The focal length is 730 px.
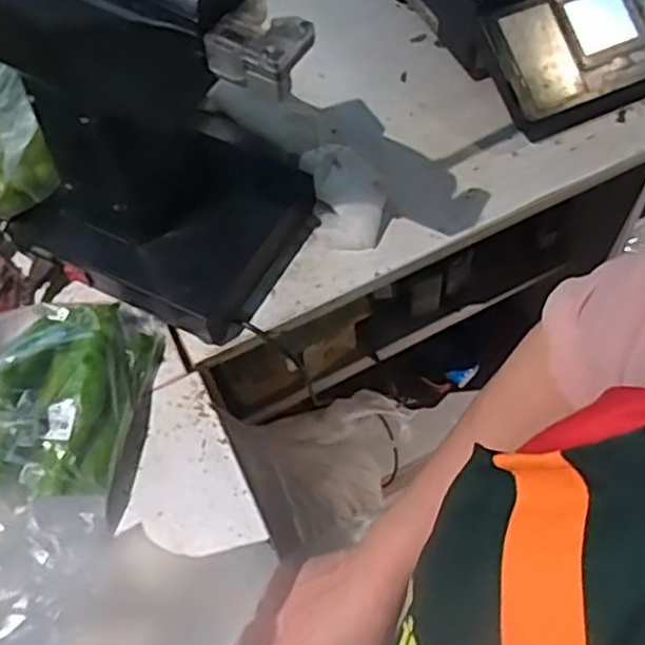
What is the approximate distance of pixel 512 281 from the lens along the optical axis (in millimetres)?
1168

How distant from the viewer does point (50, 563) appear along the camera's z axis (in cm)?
38.8

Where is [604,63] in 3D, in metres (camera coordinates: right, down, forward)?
(0.343, -0.315, 0.833)

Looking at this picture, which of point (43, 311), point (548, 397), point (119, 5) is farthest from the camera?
point (43, 311)

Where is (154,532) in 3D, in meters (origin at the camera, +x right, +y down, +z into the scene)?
(-0.144, 0.181, 0.673)

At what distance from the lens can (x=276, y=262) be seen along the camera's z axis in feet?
2.60

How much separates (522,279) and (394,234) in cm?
42.9

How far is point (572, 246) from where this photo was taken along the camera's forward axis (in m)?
1.14

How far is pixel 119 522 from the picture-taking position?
684 millimetres

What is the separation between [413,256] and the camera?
0.80 m

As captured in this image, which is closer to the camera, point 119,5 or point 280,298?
point 119,5

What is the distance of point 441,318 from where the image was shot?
115.8 cm

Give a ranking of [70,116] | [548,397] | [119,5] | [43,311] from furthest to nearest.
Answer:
[43,311]
[70,116]
[119,5]
[548,397]

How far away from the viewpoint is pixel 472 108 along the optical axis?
906 millimetres

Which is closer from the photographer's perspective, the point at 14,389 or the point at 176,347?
the point at 14,389

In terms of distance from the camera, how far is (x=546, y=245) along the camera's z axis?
1127mm

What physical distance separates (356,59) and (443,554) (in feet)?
2.51

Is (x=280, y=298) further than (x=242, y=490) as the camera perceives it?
Yes

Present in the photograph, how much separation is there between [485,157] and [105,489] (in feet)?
1.80

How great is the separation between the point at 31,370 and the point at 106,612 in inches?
8.53

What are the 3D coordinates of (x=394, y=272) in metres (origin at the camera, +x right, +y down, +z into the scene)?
(0.082, -0.058, 0.798)

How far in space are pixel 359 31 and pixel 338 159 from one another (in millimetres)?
311

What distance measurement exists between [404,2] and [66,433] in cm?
73.6
